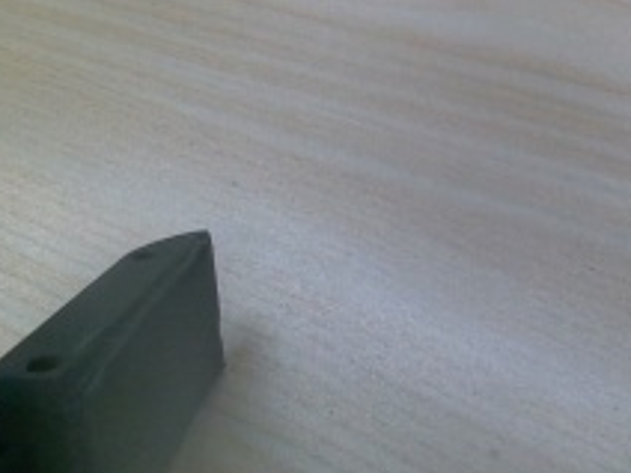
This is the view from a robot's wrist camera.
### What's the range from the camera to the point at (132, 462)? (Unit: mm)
69 mm

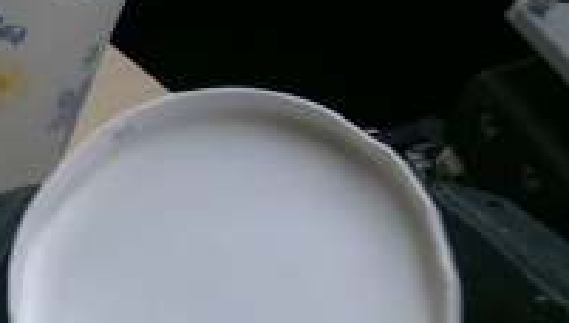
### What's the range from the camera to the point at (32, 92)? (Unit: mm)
181 mm

